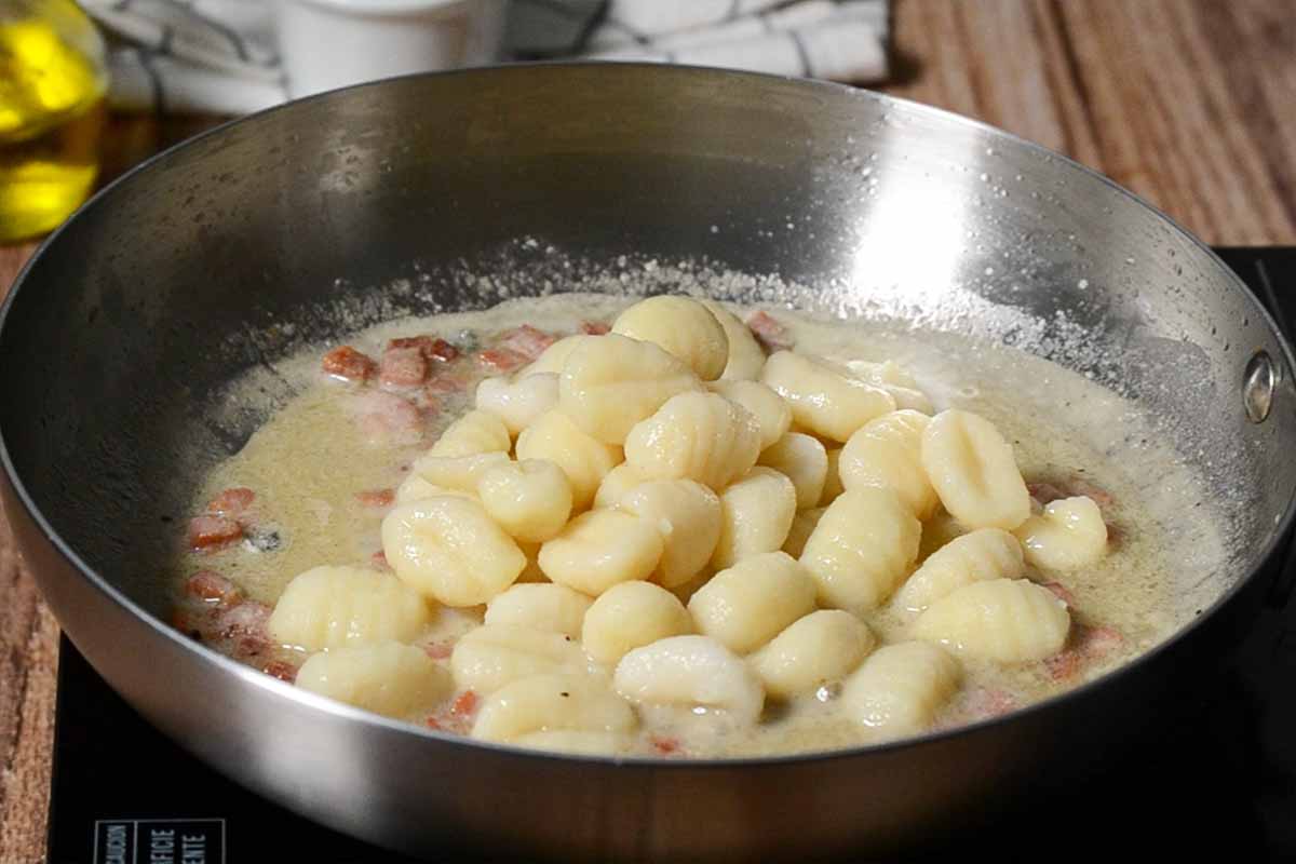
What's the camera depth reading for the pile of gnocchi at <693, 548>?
approximately 20.6 inches

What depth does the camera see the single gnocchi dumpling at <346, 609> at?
approximately 20.4 inches

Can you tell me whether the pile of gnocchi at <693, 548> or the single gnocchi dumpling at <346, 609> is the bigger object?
the pile of gnocchi

